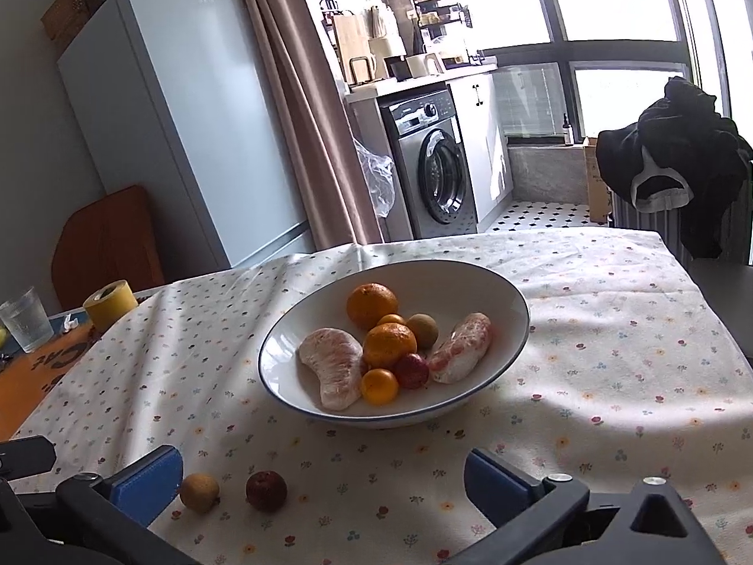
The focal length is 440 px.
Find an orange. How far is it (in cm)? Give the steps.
Location: (369, 302)
Endpoints: (349, 317), (390, 290)
Span in pixels = sqrt((390 - 349)^2 + (317 - 290)^2) = 49 px
Physical span ≈ 4.2 cm
Depth = focal length * physical span / span in pixels = 440 * 4.2 / 49 = 37.7 cm
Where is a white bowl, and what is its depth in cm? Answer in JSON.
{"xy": [445, 291], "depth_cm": 37.2}
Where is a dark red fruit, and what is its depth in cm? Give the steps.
Location: (267, 491)
Endpoints: (245, 491), (287, 491)
Span in pixels = 287 - 245 = 42 px
Physical span ≈ 2.5 cm
Depth = focal length * physical span / span in pixels = 440 * 2.5 / 42 = 26.2 cm
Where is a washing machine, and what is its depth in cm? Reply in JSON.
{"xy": [422, 126], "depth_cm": 165.2}
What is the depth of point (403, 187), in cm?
163.4
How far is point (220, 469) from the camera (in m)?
0.303
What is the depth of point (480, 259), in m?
0.456
